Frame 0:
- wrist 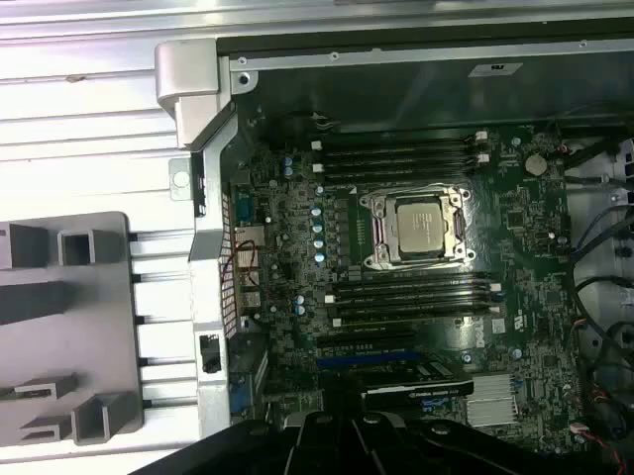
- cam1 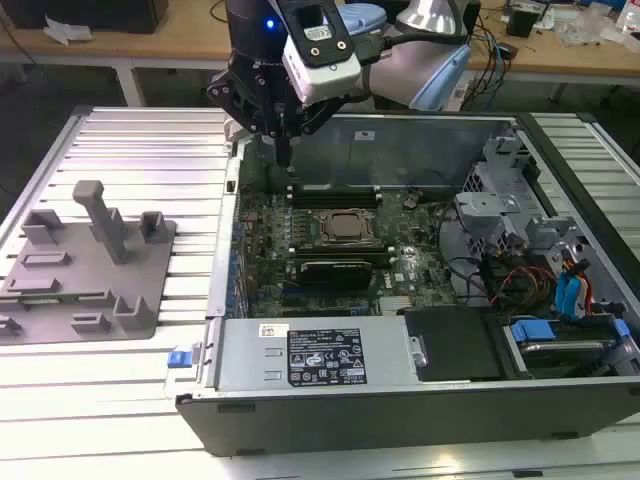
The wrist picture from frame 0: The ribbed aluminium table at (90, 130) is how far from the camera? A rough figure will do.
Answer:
Judging by eye, the ribbed aluminium table at (90, 130) is 38 cm from the camera.
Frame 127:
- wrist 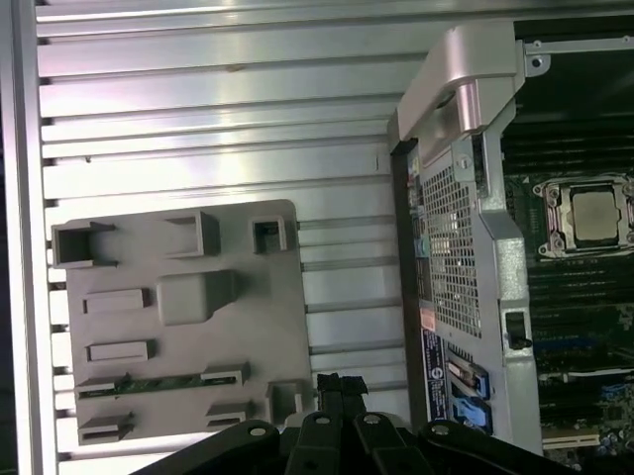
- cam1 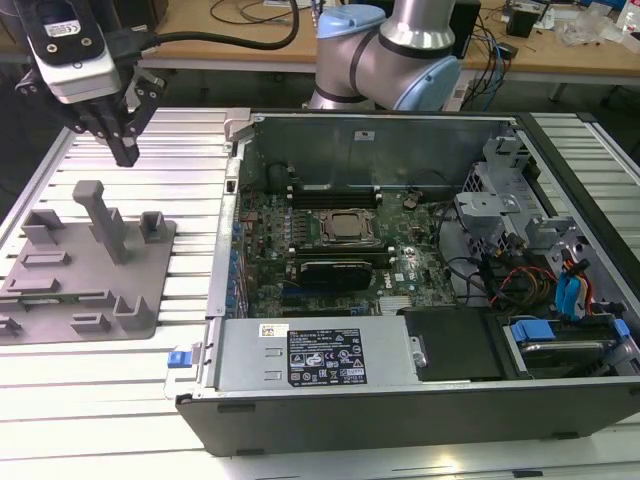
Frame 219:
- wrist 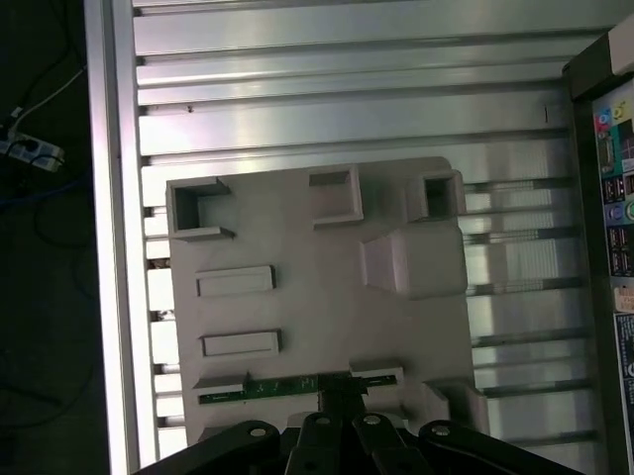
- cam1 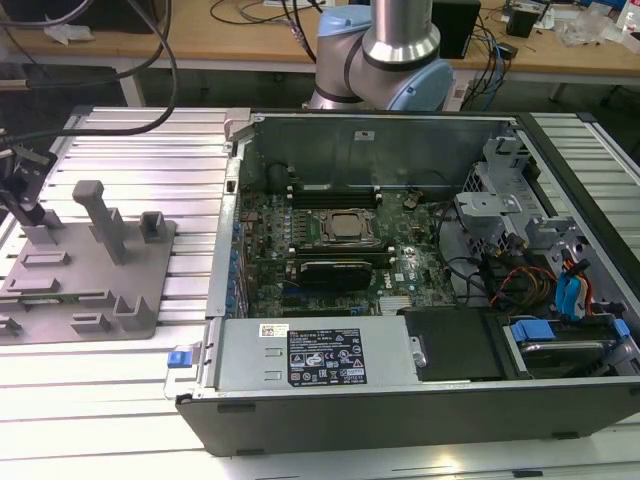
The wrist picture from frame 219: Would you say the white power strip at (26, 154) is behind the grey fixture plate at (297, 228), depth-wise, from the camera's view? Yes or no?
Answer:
Yes
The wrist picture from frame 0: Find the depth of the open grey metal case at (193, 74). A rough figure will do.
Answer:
The distance between the lens and the open grey metal case at (193, 74) is 21 cm.
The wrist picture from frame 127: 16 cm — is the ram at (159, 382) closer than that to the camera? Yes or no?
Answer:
No
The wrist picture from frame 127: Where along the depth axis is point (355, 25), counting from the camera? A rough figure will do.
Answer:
Relative to the camera, point (355, 25) sits at a depth of 38 cm.
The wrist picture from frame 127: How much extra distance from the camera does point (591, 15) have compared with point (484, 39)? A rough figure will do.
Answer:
The distance from the camera to point (591, 15) minus the distance to point (484, 39) comes out to 18 cm.
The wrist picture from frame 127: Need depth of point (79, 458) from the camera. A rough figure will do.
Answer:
Point (79, 458) appears at a camera distance of 36 cm.
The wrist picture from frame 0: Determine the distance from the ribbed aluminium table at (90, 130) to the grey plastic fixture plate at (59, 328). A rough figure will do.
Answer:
The direct distance between the ribbed aluminium table at (90, 130) and the grey plastic fixture plate at (59, 328) works out to 19 cm.
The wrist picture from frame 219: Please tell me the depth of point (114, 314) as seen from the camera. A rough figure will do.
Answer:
The scene depth at point (114, 314) is 30 cm.
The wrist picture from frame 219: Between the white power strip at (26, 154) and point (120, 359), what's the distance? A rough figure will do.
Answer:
A string stretched from the white power strip at (26, 154) to point (120, 359) would measure 110 cm.
